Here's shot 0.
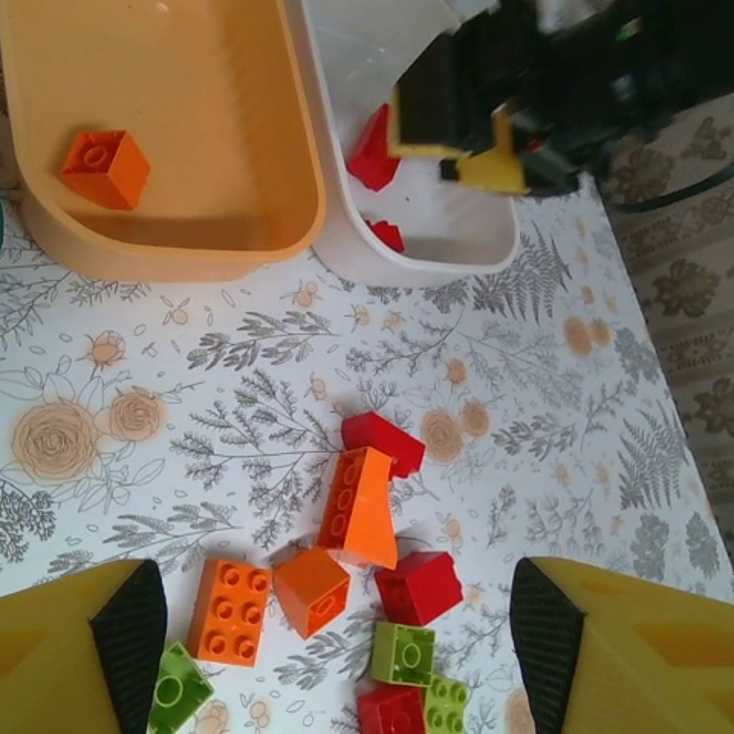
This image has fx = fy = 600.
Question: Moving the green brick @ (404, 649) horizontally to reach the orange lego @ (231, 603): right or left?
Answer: left

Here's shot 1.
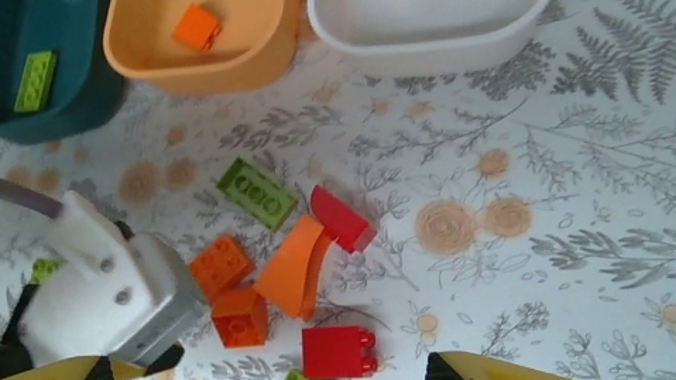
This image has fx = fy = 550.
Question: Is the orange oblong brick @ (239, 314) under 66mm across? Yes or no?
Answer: yes

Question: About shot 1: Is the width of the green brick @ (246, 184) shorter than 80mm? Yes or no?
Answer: yes

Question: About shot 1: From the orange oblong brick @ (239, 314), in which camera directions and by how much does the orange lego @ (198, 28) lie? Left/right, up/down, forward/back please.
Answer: 41mm left; 226mm up; 98mm forward

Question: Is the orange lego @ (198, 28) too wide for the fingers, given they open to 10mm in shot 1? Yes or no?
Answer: yes

